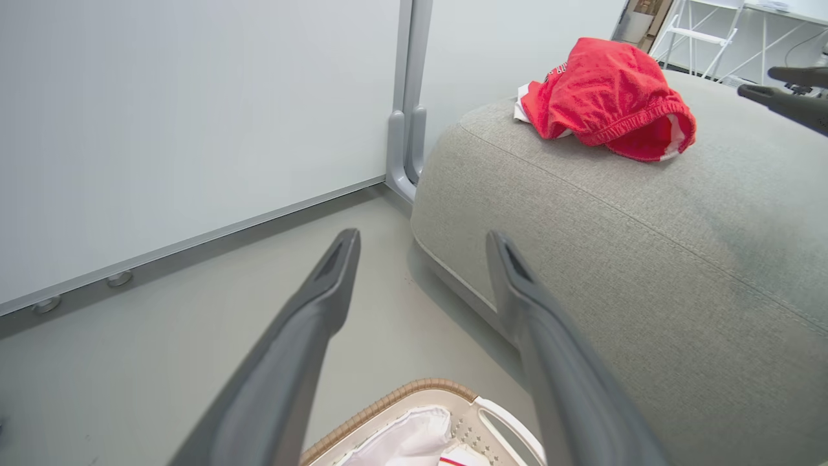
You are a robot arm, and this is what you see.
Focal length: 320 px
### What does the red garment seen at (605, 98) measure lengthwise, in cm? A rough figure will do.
about 17 cm

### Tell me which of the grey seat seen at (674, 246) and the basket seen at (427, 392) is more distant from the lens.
the basket

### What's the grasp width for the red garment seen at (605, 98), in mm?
about 116 mm

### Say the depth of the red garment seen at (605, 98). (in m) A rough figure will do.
about 0.34 m

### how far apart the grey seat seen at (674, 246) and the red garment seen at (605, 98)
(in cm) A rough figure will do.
about 17 cm

